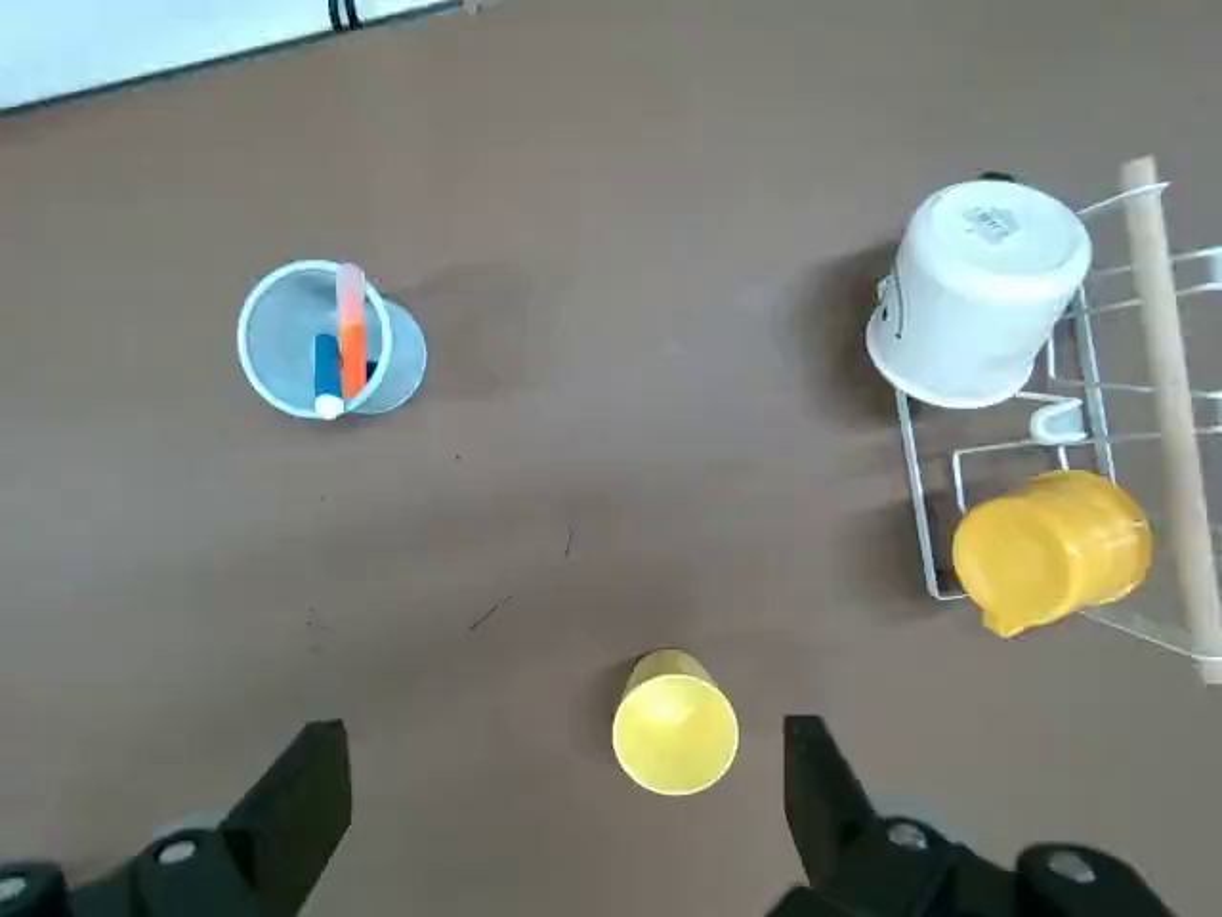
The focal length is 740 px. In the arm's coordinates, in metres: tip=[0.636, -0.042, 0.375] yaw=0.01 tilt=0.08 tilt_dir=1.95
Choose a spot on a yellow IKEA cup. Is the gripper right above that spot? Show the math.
Yellow IKEA cup: at (676, 725)
Spot straight below the gripper: (617, 516)
Offset right in the picture ≈ 0.040 m
Offset up in the picture ≈ -0.134 m
Picture right, in the arm's axes = (cos(yaw), sin(yaw)) = (cos(0.01), sin(0.01)) = (1.000, 0.010)
Picture up, in the arm's axes = (-sin(yaw), cos(yaw)) = (-0.010, 1.000)
Move = offset right · picture right + offset up · picture up = 0.040 · (1.000, 0.010) + (-0.134) · (-0.010, 1.000) = (0.041, -0.134) m
Goal = tip + move = (0.636, -0.042) + (0.041, -0.134) = (0.677, -0.176) m
Distance to move = √(0.041² + (-0.134)²) = 0.140 m
Lined up (within 0.02 m)? 0.140 ≥ 0.02, so no
